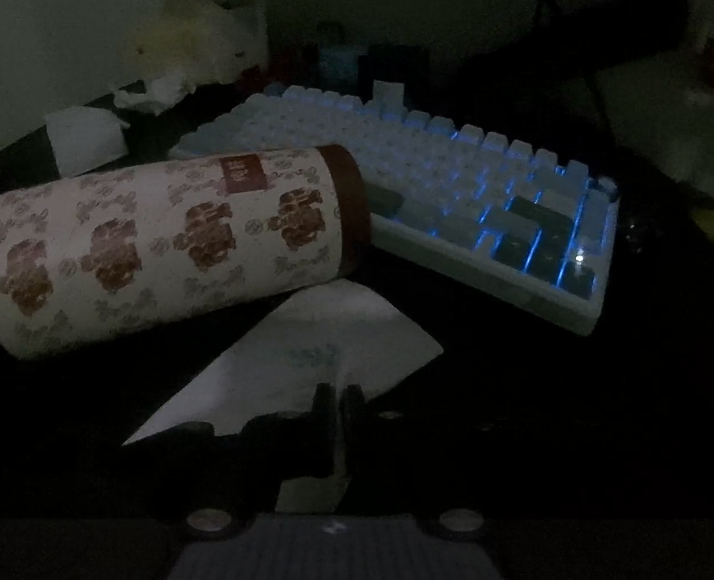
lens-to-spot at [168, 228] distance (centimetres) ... 15.1
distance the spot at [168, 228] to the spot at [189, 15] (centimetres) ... 38.6
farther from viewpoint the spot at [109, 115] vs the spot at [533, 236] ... spot at [109, 115]
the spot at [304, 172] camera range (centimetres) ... 17.7
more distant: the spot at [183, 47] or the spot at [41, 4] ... spot at [41, 4]
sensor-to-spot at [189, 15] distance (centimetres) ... 38.5
